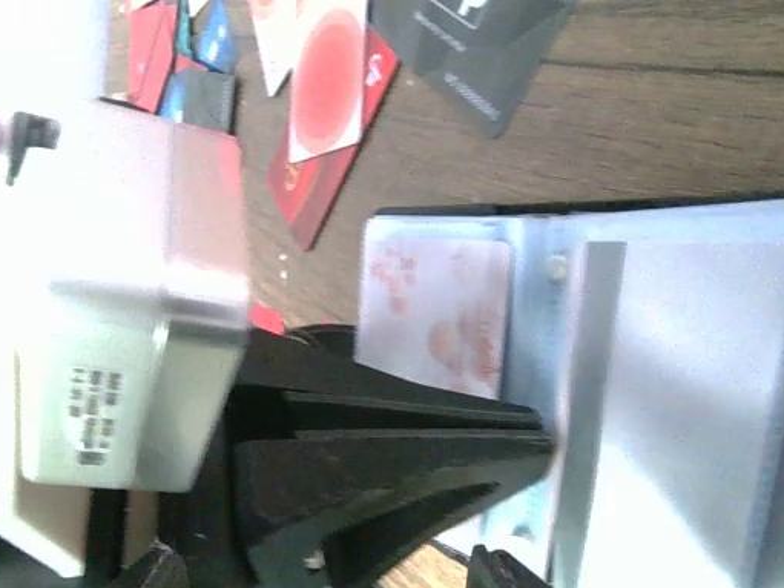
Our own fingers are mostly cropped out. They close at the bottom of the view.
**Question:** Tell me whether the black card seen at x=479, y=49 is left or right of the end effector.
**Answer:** right

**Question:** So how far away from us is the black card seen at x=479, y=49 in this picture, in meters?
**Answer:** around 0.17 m

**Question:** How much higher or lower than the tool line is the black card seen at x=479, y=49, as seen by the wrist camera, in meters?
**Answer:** 0.08 m up

